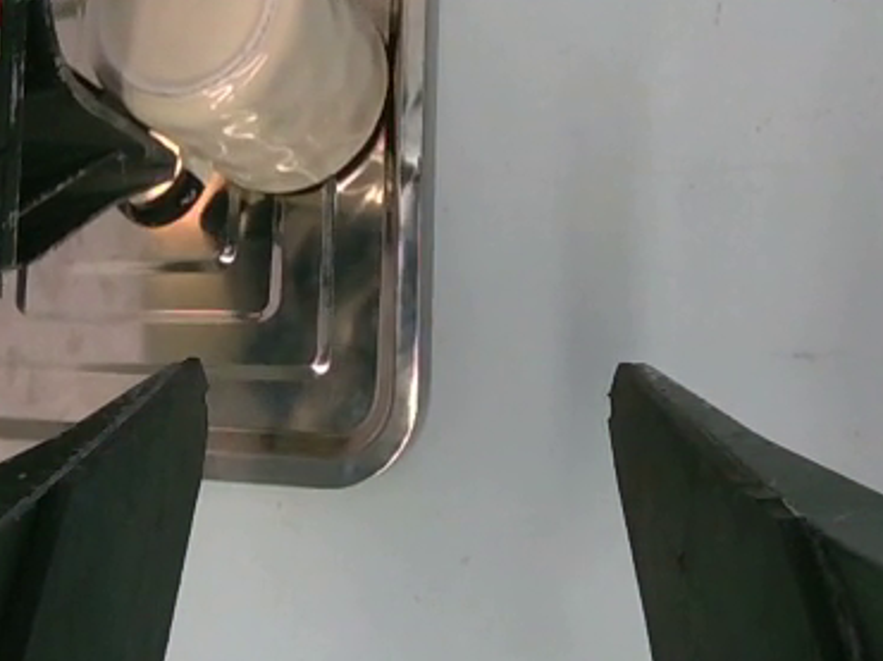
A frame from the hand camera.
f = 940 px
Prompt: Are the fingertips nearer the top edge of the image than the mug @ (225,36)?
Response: no

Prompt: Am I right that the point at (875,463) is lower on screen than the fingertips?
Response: yes

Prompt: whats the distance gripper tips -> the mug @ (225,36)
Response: 18.6cm

